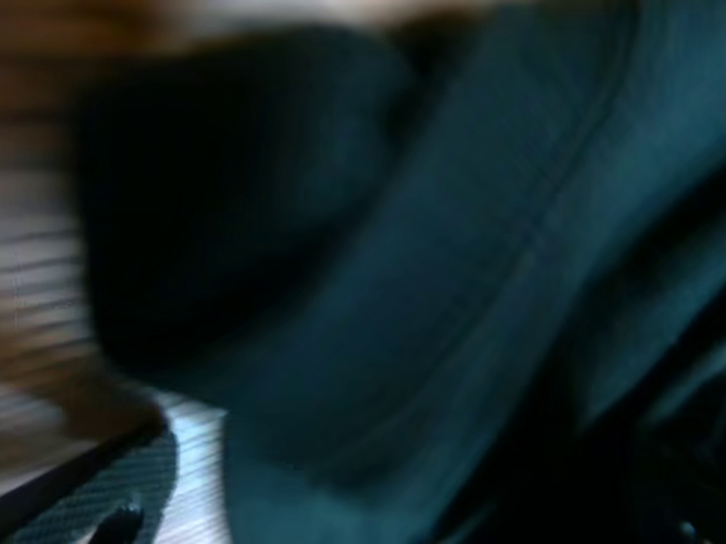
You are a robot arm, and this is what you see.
<question>So how far is the spot at pixel <573, 111> from the spot at pixel <20, 286>, in meters?</question>
<answer>0.094 m</answer>
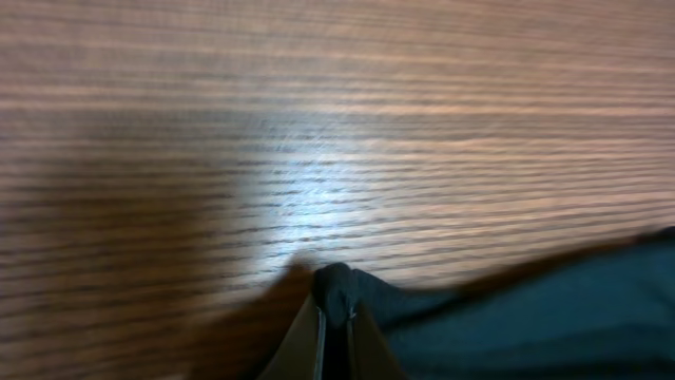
<question>So how far is the spot at pixel <466, 141> from the spot at pixel <410, 32>, in meters?</question>
<answer>0.049 m</answer>
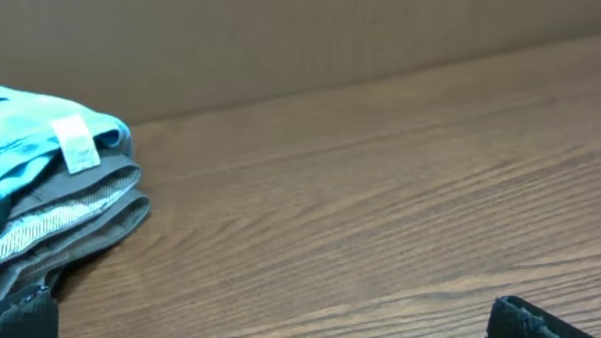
<question>So how far is the spot at pixel <498, 27> from the spot at pixel <364, 201>, in meters?</question>
<answer>0.402 m</answer>
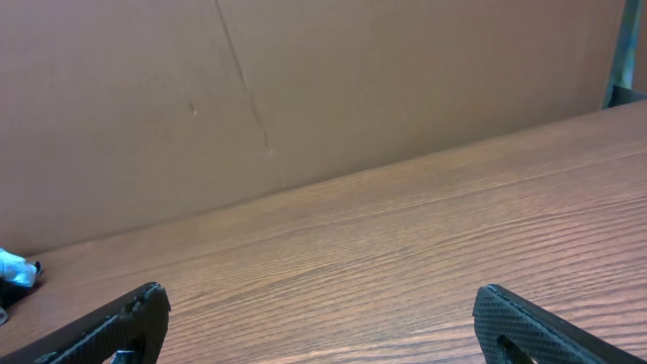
<question>So how far is the spot at pixel <613, 291> from the spot at pixel <223, 301>, in meters?</question>
<answer>0.392 m</answer>
